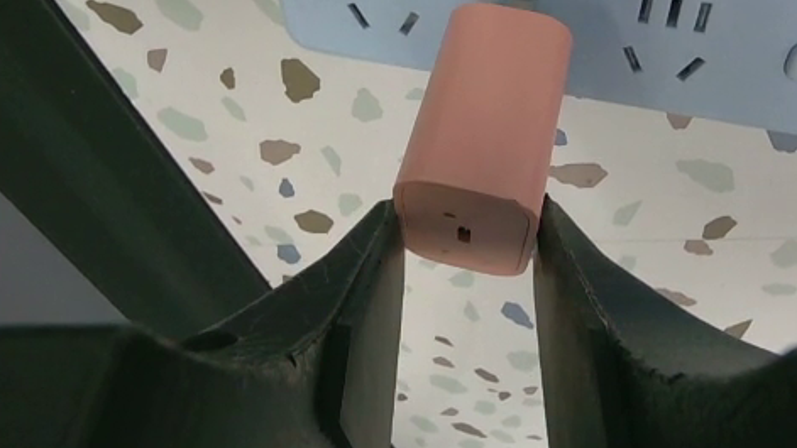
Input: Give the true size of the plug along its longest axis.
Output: Around 2.2 in
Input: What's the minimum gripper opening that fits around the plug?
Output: Around 1.0 in
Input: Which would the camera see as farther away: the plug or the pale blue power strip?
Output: The pale blue power strip
